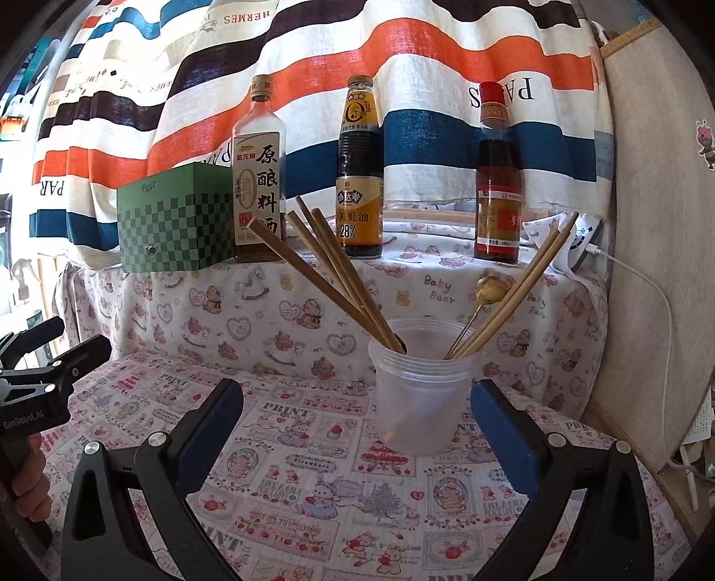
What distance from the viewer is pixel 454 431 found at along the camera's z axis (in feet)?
0.72

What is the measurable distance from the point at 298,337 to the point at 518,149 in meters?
0.37

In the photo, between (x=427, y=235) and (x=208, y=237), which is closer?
(x=208, y=237)

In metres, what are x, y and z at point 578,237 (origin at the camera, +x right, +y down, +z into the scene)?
(0.307, -0.089, 0.281)

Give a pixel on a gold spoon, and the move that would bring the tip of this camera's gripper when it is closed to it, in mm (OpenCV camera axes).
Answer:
(489, 288), offset (106, -47, 75)

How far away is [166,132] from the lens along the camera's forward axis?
0.970ft

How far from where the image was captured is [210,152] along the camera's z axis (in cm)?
37.0

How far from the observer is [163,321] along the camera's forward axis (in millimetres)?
334

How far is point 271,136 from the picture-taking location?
27.6 centimetres

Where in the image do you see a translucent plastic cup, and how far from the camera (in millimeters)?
(420,393), 188 millimeters

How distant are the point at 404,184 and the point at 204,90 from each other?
0.36 m

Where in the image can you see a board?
[657,223]

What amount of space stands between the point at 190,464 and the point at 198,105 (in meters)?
0.48

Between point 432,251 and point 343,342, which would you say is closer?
point 343,342

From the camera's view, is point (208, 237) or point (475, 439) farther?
point (208, 237)

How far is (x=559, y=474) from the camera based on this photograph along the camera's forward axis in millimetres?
46

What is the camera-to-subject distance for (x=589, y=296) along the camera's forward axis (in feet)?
0.84

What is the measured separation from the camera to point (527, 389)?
0.30 m

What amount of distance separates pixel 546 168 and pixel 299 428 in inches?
16.18

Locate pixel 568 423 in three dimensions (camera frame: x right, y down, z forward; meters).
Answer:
(0.246, 0.142, 0.227)
